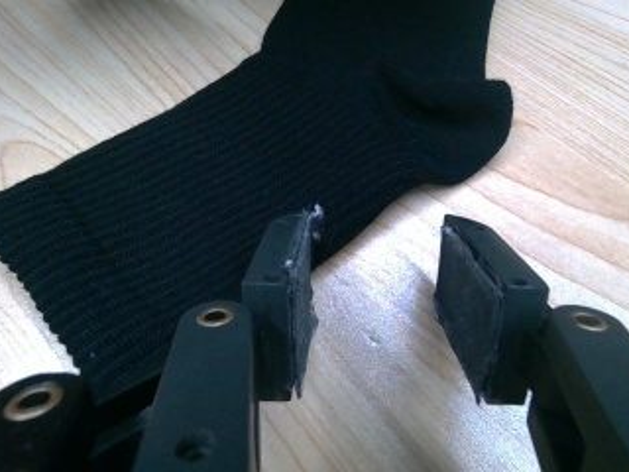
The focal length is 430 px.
The depth of the sock at (221, 185) is 11.7 centimeters.
The depth of the surface at (109, 299) is 9.7 centimeters.
The depth of the surface at (407, 398) is 9.6 centimeters.
The depth of the surface at (79, 183) is 11.4 centimeters.
The depth of the surface at (295, 445) is 9.2 centimeters.
The depth of the surface at (36, 87) is 15.3 centimeters.
The distance from the camera to the surface at (543, 36) comes out to 15.9 centimeters.
